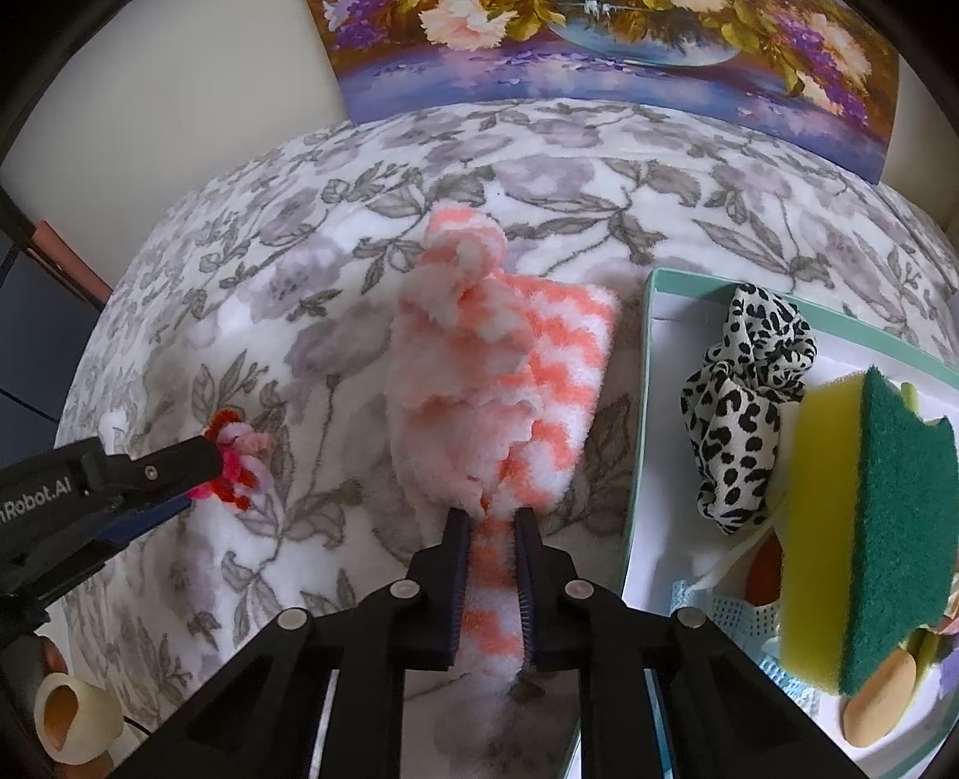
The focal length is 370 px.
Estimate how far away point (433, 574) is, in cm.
8.4
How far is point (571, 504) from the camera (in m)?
0.127
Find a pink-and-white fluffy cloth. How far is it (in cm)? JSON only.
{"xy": [497, 361], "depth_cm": 10.5}
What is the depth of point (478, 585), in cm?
10.7
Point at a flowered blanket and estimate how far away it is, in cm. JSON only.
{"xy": [258, 298], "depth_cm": 19.7}
